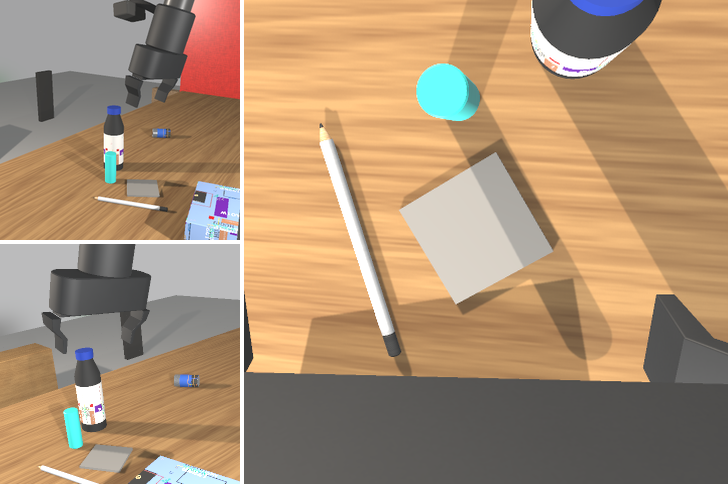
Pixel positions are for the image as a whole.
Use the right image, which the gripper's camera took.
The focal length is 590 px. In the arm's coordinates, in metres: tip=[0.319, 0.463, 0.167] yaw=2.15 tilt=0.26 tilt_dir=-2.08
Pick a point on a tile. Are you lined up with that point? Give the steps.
Tile: at (476, 229)
Where the gripper would land: (488, 226)
Gap right in the image ≈ -0.007 m
Gap up in the image ≈ -0.002 m
Image right, in the arm's axes = (cos(yaw), sin(yaw)) = (cos(2.15), sin(2.15)) = (-0.547, 0.837)
Image up, in the arm's axes = (-sin(yaw), cos(yaw)) = (-0.837, -0.547)
Move = gap right × image right + gap up × image up = -0.007 × (-0.547, 0.837) + (-0.002) × (-0.837, -0.547) = (0.006, -0.005) m
Goal = tip + move = (0.319, 0.463) + (0.006, -0.005) = (0.325, 0.458) m
Length of the move = √(0.006² + (-0.005)²) = 0.008 m
Lined up (within 0.02 m)? 0.008 < 0.02, so yes
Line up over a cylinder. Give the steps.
Cylinder: at (447, 93)
Where the gripper would land: (488, 226)
Gap right in the image ≈ -0.017 m
Gap up in the image ≈ 0.067 m
Image right, in the arm's axes = (cos(yaw), sin(yaw)) = (cos(2.15), sin(2.15)) = (-0.547, 0.837)
Image up, in the arm's axes = (-sin(yaw), cos(yaw)) = (-0.837, -0.547)
Move = gap right × image right + gap up × image up = -0.017 × (-0.547, 0.837) + 0.067 × (-0.837, -0.547) = (-0.047, -0.051) m
Goal = tip + move = (0.319, 0.463) + (-0.047, -0.051) = (0.272, 0.412) m
Length of the move = √((-0.047)² + (-0.051)²) = 0.069 m
Lined up before moving (within 0.02 m)? 0.069 ≥ 0.02, so no
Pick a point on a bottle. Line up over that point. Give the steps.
Bottle: at (586, 32)
Where the gripper would land: (488, 226)
Gap right in the image ≈ 0.036 m
Gap up in the image ≈ 0.083 m
Image right, in the arm's axes = (cos(yaw), sin(yaw)) = (cos(2.15), sin(2.15)) = (-0.547, 0.837)
Image up, in the arm's axes = (-sin(yaw), cos(yaw)) = (-0.837, -0.547)
Move = gap right × image right + gap up × image up = 0.036 × (-0.547, 0.837) + 0.083 × (-0.837, -0.547) = (-0.089, -0.015) m
Goal = tip + move = (0.319, 0.463) + (-0.089, -0.015) = (0.230, 0.448) m
Length of the move = √((-0.089)² + (-0.015)²) = 0.090 m
Lined up before moving (within 0.02 m)? 0.090 ≥ 0.02, so no
